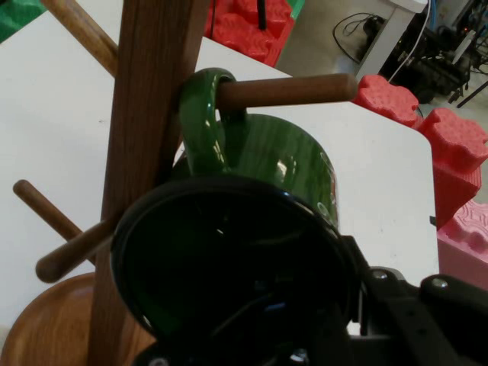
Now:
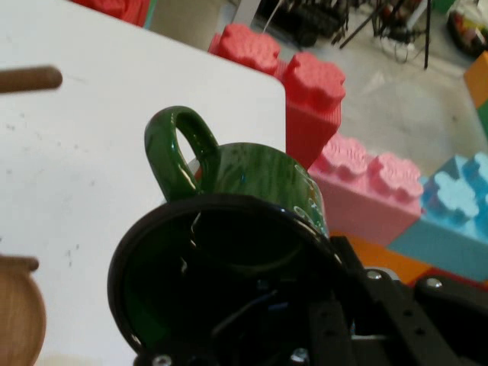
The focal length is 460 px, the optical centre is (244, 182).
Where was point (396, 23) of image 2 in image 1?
out of view
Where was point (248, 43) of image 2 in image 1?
[386, 94]
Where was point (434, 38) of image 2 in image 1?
out of view
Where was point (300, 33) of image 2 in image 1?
[416, 89]
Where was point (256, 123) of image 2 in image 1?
[401, 176]
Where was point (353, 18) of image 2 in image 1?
[473, 78]
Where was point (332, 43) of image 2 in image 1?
[449, 102]
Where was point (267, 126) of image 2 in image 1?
[413, 181]
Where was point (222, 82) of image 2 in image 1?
[365, 132]
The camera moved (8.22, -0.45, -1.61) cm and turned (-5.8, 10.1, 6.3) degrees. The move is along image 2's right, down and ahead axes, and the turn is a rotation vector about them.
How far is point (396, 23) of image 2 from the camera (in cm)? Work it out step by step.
Same point in image 1: out of view, so can't triangulate
Depth ≈ 282.8 cm
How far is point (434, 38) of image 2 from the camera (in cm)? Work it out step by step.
Same point in image 1: out of view, so can't triangulate
Depth ≈ 305.6 cm
